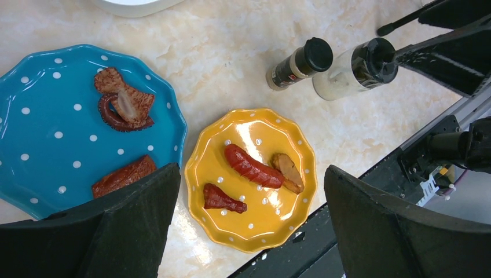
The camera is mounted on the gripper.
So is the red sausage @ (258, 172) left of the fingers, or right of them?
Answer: Right.
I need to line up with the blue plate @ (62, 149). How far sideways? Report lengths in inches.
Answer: 8.1 in left.
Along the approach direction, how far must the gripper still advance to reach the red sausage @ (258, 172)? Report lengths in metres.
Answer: ~0.097 m.
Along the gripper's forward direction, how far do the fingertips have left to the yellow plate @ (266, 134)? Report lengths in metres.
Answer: ~0.160 m.
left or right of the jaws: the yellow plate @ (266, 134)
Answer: Right.
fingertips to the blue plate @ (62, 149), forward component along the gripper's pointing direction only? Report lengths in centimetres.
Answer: ~8.4 cm.
